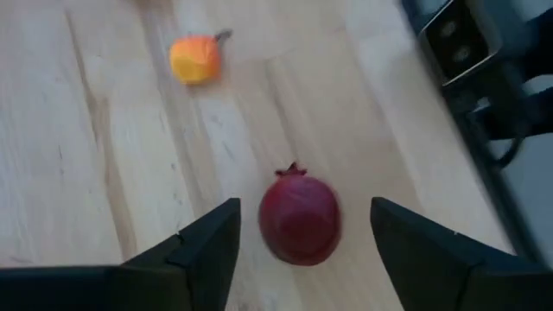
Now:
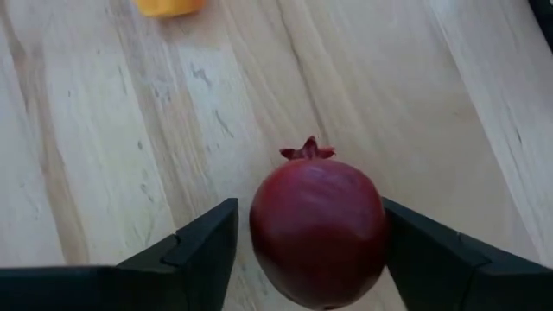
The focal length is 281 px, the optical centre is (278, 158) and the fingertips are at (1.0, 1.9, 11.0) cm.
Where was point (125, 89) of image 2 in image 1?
[164, 128]
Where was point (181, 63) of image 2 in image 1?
[201, 111]
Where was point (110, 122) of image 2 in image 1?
[152, 150]
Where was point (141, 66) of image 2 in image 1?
[174, 113]
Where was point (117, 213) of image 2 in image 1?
[156, 213]
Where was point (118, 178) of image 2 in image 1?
[157, 188]
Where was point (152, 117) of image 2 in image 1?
[181, 147]
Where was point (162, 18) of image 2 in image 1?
[190, 83]
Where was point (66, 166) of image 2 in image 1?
[121, 179]
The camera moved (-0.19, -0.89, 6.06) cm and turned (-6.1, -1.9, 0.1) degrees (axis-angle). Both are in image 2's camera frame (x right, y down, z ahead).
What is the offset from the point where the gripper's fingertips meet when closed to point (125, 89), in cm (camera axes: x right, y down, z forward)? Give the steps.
Match in image 1: (164, 128)
Lens distortion: small
Without the rotation = (164, 128) rotated by (6.1, 1.9, -0.1) degrees = (173, 98)
Disparity in x = 173 - 125 = 48 px
Pixels from centre = 173 - 278 = -105 px
Depth = (focal length × move right - pixels from centre × move ahead) / disparity = (281 × (-0.19) - (-105) × 6.06) / 48 = (-53.39 - (-636.3)) / 48 = 582.91 / 48 = 12.1 cm
Right of the camera = (x - centre x) × depth / focal length = (125 - 278) × 12.1 / 281 = -6.6 cm
Down from the camera = (y - centre y) × depth / focal length = (89 - 158) × 12.1 / 281 = -3.0 cm
From the fingertips = (right, down, depth) - fingertips = (-6.6, -3.0, 12.1) - (1.0, 1.9, 11.0) = (-7.6, -4.9, 1.1) cm
Between the fingers? no
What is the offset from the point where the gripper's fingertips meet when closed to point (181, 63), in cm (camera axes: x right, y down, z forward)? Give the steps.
Match in image 1: (201, 111)
Lens distortion: small
Without the rotation = (201, 111) rotated by (6.1, 1.9, -0.1) degrees = (209, 80)
Disparity in x = 209 - 181 = 28 px
Pixels from centre = 209 - 278 = -69 px
Depth = (focal length × move right - pixels from centre × move ahead) / disparity = (281 × (-0.19) - (-69) × 6.06) / 28 = (-53.39 - (-418.14)) / 28 = 364.75 / 28 = 13.0 cm
Right of the camera = (x - centre x) × depth / focal length = (181 - 278) × 13.0 / 281 = -4.5 cm
Down from the camera = (y - centre y) × depth / focal length = (63 - 158) × 13.0 / 281 = -4.4 cm
From the fingertips = (right, down, depth) - fingertips = (-4.5, -4.4, 13.0) - (1.0, 1.9, 11.0) = (-5.5, -6.3, 2.0) cm
Between the fingers? no
